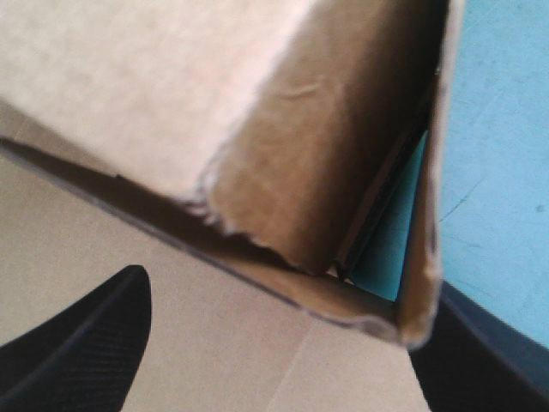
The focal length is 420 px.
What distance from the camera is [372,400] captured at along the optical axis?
233mm

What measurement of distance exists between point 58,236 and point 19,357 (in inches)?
10.10

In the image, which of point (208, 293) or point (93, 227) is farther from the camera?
point (93, 227)

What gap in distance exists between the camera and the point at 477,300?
0.750 ft

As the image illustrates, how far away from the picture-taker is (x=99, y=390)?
0.091 m

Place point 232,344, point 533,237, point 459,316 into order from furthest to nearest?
1. point 232,344
2. point 533,237
3. point 459,316

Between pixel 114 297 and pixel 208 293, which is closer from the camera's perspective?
pixel 114 297

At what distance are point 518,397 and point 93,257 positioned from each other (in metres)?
0.280

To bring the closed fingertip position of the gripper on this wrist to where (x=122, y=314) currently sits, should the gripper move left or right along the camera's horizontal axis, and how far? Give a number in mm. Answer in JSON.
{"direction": "left", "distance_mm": 37}

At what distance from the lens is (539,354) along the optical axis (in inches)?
3.14

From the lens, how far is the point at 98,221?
0.982 ft

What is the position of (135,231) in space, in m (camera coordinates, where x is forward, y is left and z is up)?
(0.290, 0.094, -0.031)

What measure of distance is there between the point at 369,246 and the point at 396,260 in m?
0.017

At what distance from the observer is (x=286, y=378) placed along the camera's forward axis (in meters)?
0.247

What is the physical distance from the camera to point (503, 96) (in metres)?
0.243

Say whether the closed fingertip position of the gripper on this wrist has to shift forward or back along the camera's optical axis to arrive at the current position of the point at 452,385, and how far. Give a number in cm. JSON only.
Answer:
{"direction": "back", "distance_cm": 2.8}

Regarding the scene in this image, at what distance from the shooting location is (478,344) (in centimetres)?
8.3

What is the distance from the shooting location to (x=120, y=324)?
101 mm

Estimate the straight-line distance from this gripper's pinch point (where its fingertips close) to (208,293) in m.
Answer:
0.156

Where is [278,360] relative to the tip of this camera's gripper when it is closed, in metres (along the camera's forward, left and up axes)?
(0.127, -0.002, -0.070)

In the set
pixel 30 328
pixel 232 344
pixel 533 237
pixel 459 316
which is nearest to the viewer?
pixel 459 316

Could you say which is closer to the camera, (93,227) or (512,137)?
(512,137)

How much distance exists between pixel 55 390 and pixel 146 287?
0.151 ft

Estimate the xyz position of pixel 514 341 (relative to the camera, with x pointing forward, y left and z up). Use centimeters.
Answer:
(8.4, -4.7, -3.0)

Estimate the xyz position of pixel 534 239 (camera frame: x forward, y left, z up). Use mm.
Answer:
(226, -138, -28)

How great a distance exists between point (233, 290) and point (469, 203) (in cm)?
14.7

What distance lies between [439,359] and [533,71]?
8.09 inches
